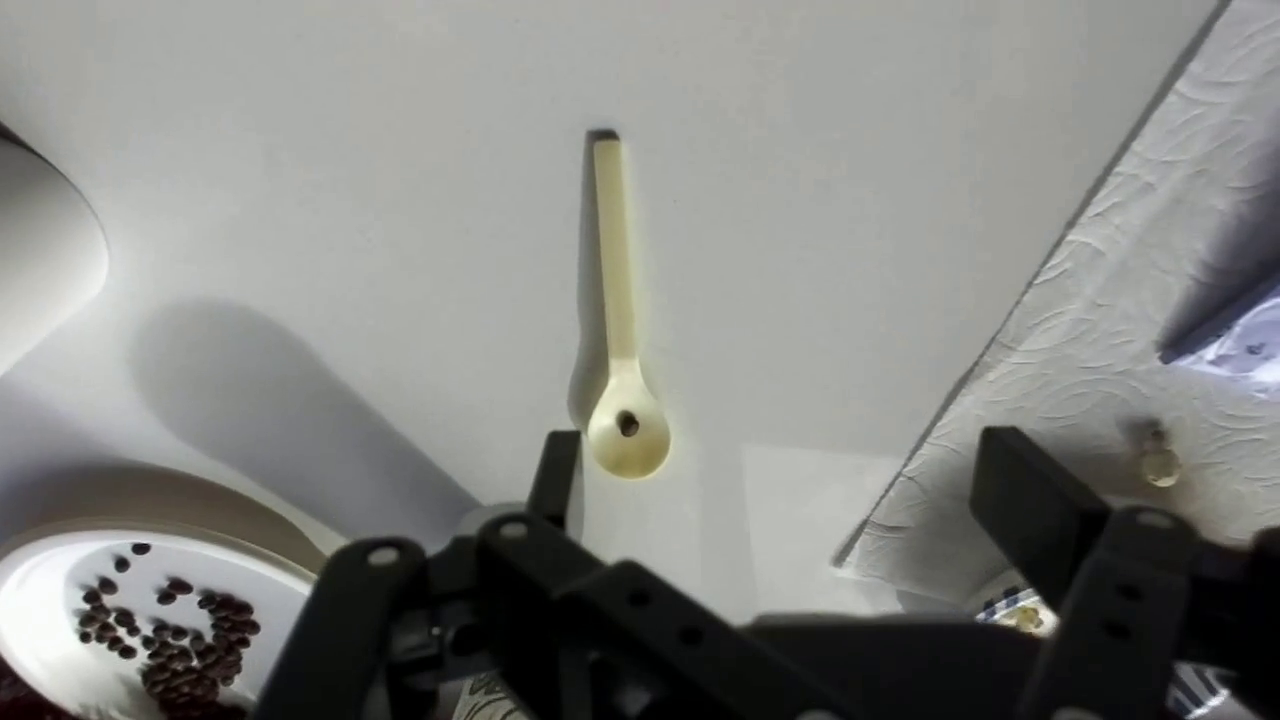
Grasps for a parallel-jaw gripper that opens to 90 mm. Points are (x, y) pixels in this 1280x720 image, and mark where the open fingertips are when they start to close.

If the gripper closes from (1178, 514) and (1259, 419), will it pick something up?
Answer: No

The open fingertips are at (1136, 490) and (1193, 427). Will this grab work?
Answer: Yes

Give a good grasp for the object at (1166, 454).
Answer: [[1121, 448], [1191, 466]]

